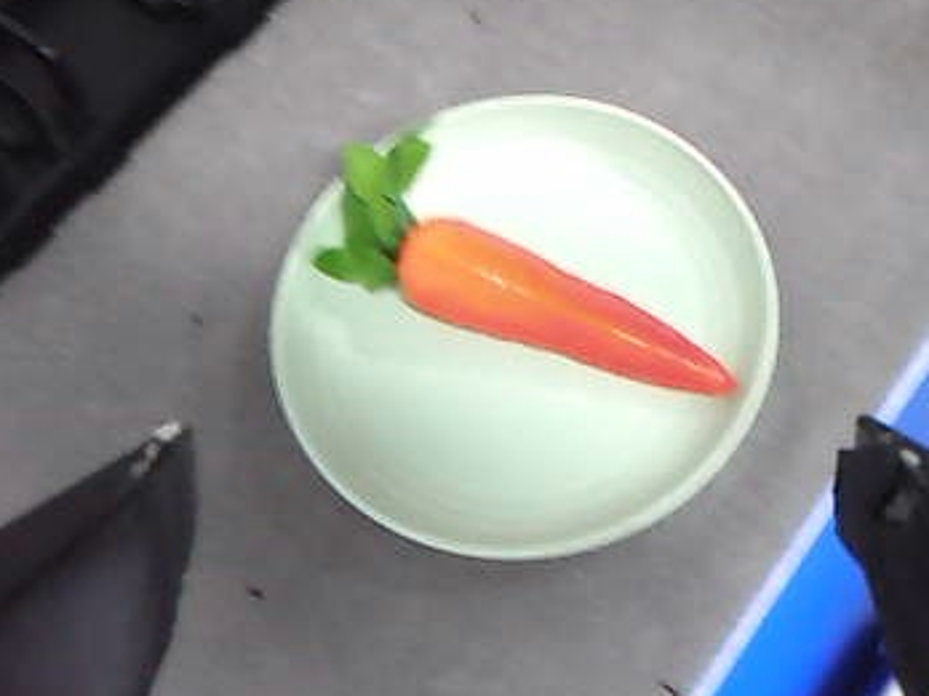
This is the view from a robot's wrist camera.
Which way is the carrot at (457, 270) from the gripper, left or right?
left
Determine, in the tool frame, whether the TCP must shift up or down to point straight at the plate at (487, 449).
down
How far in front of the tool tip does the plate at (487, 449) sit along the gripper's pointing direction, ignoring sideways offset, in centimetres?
roughly 30.1 cm
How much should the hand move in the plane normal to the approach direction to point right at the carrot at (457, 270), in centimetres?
left 2.5 cm, down 11.4 cm
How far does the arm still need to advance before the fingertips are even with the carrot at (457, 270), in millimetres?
roughly 324 mm
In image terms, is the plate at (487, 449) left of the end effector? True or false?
true
